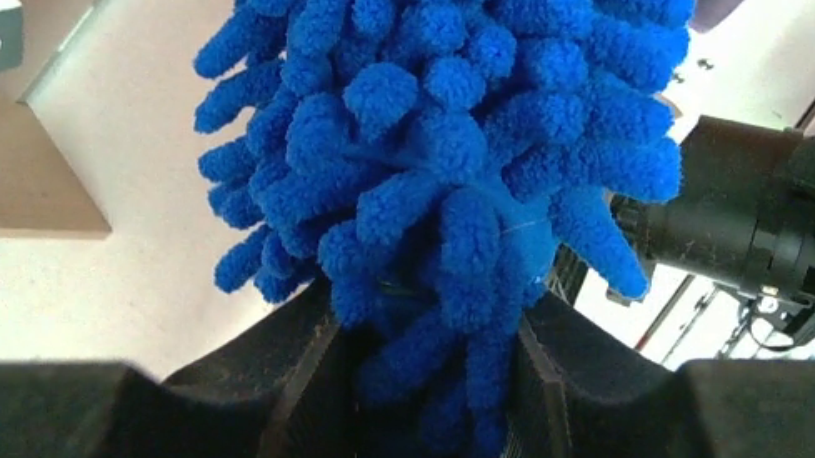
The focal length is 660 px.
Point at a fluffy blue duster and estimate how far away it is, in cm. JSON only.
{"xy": [452, 40], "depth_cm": 9.9}
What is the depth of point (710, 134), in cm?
21.7
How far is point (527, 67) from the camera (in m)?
0.102
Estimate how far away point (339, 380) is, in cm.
8.7
